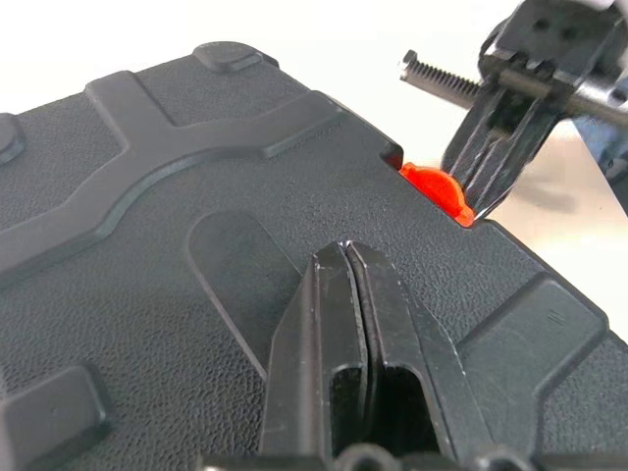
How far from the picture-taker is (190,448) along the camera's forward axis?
0.086m

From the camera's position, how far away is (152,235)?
0.385 ft

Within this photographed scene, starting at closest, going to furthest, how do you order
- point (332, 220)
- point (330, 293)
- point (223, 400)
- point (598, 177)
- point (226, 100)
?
point (330, 293)
point (223, 400)
point (332, 220)
point (226, 100)
point (598, 177)

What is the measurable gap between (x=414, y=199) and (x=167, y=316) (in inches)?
3.24

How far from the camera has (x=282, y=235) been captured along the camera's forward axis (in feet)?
0.384

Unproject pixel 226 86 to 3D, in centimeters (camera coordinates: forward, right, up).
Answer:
(16.3, -3.7, 6.4)

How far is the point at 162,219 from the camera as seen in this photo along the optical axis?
0.121 m

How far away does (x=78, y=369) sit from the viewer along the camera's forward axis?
0.309ft

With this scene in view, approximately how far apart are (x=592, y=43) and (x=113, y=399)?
17.8 cm

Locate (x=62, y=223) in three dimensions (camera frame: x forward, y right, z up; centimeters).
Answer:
(11.9, -7.7, 0.5)

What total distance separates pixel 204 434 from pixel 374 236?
6.9 centimetres

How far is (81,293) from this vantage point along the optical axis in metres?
0.106

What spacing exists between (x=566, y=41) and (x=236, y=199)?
12.3cm

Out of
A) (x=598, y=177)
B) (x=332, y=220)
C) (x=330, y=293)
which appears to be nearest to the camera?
(x=330, y=293)

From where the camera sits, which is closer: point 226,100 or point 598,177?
point 226,100

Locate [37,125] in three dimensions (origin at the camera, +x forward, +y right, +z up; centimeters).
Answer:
(15.2, -10.9, 4.5)

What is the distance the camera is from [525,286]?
110mm

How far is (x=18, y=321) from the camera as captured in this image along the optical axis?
4.04 inches

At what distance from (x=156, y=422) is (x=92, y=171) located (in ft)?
0.300

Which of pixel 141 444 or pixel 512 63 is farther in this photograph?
pixel 512 63

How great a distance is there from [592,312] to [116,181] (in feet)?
0.491

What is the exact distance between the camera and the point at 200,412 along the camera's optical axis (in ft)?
0.294
